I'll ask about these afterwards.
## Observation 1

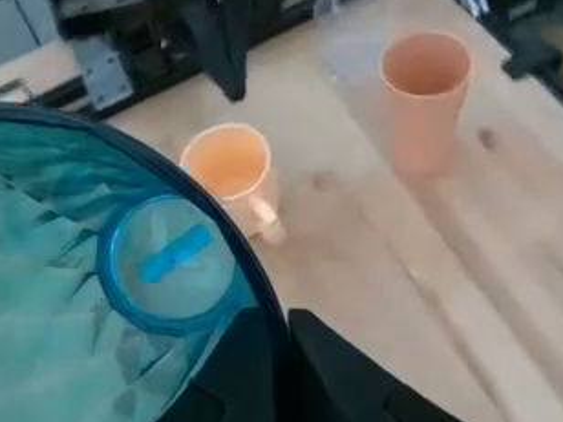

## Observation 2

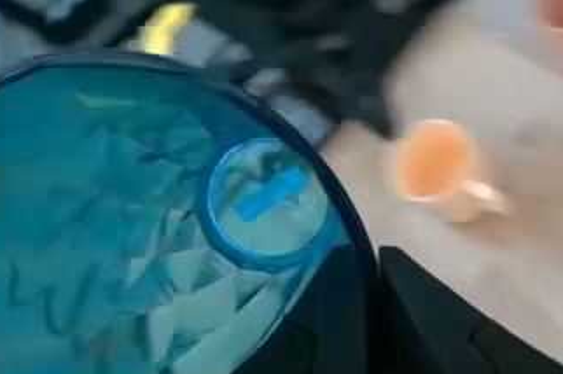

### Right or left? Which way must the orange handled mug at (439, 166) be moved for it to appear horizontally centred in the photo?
Left

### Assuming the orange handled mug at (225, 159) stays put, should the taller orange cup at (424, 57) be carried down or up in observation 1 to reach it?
Down

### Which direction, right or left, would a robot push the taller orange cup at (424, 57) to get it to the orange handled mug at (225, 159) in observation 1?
Left

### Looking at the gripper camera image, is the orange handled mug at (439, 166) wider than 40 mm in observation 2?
Yes

